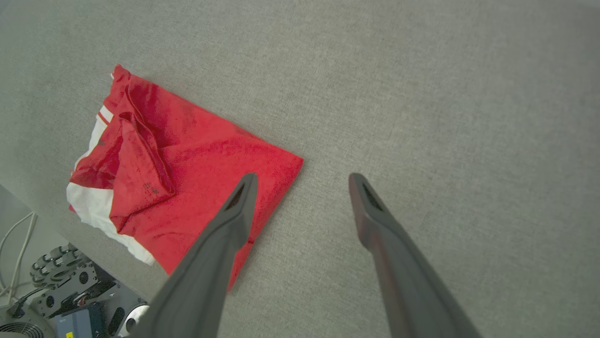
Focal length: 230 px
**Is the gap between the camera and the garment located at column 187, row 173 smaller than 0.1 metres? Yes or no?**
No

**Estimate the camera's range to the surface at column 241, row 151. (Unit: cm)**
~21.8 centimetres

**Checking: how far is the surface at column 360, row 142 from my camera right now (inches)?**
~8.6 inches

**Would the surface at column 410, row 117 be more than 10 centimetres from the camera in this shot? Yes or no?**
Yes

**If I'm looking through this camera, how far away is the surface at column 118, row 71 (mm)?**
~241 millimetres

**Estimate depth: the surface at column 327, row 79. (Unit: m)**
~0.237 metres

